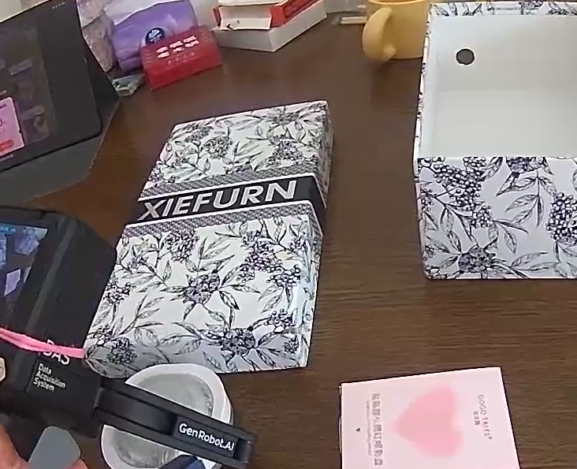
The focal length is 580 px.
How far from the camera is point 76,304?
21.7 cm

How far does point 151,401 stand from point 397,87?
0.48 metres

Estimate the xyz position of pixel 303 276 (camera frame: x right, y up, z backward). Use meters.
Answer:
(0.010, -0.028, -0.393)

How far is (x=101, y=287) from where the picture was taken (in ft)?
0.75

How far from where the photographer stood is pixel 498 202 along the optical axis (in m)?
0.34

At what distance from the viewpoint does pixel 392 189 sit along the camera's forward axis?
1.593 feet

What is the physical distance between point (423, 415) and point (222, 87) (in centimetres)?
53.2

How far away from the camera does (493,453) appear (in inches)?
10.83

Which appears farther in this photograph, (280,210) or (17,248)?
(280,210)

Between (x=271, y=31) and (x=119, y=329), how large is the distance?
504 millimetres

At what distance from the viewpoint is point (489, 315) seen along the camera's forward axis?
363 mm

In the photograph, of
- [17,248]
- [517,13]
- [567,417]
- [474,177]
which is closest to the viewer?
[17,248]

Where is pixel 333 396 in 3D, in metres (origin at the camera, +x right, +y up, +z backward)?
(0.027, -0.098, -0.348)

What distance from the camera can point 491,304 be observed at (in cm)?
37.0

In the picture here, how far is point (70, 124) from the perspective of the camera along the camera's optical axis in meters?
0.70

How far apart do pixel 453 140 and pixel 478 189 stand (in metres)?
0.18

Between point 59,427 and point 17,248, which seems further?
point 59,427

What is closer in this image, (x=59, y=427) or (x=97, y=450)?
(x=59, y=427)

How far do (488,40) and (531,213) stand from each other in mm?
274

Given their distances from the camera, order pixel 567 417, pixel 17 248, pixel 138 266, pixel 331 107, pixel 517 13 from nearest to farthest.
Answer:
pixel 17 248 → pixel 567 417 → pixel 138 266 → pixel 517 13 → pixel 331 107

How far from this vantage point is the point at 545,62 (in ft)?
1.75

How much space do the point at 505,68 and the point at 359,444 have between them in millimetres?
420

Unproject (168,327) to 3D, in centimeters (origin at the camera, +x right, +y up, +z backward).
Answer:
(-7.9, -5.8, -37.3)
